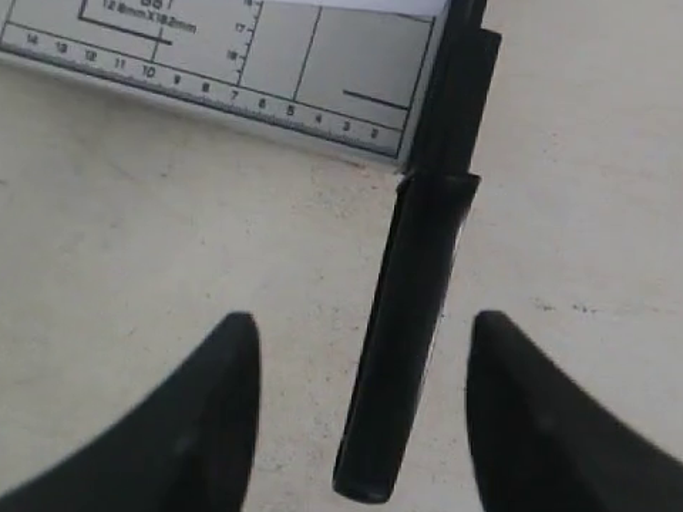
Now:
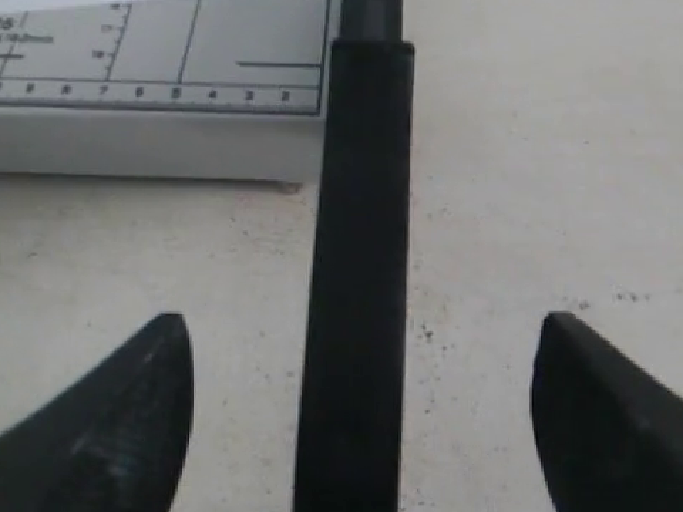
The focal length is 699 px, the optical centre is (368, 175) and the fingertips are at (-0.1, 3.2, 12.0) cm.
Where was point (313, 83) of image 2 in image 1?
[398, 125]
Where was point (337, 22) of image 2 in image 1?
[429, 72]
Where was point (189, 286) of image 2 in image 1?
[274, 228]
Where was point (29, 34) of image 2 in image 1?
[176, 19]
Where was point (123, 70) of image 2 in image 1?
[251, 77]
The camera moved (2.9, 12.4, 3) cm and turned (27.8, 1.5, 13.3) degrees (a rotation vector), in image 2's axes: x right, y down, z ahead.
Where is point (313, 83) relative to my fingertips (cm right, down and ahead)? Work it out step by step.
Match in image 1: (398, 125)
Lens distortion: small
Without the rotation = (398, 125) rotated by (-27.8, -1.5, -13.3) degrees = (410, 474)
Parallax in y = 474 − 83 = 391 px
Pixels from centre = 474 − 175 = 299 px
Depth = (focal length × move down − pixels from centre × move ahead) ÷ parallax = (699 × 12.4 − 299 × 3) ÷ 391 = (8667.6 − 897) ÷ 391 = 7770.6 ÷ 391 = 19.9 cm
Right of the camera = (x − centre x) × depth ÷ focal length = (313 − 368) × 19.9 ÷ 699 = -1.6 cm
Down from the camera = (y − centre y) × depth ÷ focal length = (83 − 175) × 19.9 ÷ 699 = -2.6 cm
From the fingertips = (right, down, depth) − fingertips = (-1.6, -2.6, 19.9) − (-0.1, 3.2, 12.0) = (-1.5, -5.8, 7.9) cm
Between the fingers? no
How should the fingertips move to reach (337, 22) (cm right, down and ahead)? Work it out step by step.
Match in image 1: (429, 72)
Lens distortion: small
Without the rotation = (429, 72) rotated by (-27.8, -1.5, -13.3) degrees = (427, 408)
Parallax in y = 408 − 22 = 386 px
Pixels from centre = 408 − 175 = 233 px
Depth = (focal length × move down − pixels from centre × move ahead) ÷ parallax = (699 × 12.4 − 233 × 3) ÷ 386 = (8667.6 − 699) ÷ 386 = 7968.6 ÷ 386 = 20.6 cm
Right of the camera = (x − centre x) × depth ÷ focal length = (337 − 368) × 20.6 ÷ 699 = -0.9 cm
Down from the camera = (y − centre y) × depth ÷ focal length = (22 − 175) × 20.6 ÷ 699 = -4.5 cm
From the fingertips = (right, down, depth) − fingertips = (-0.9, -4.5, 20.6) − (-0.1, 3.2, 12.0) = (-0.8, -7.7, 8.6) cm
Between the fingers? no
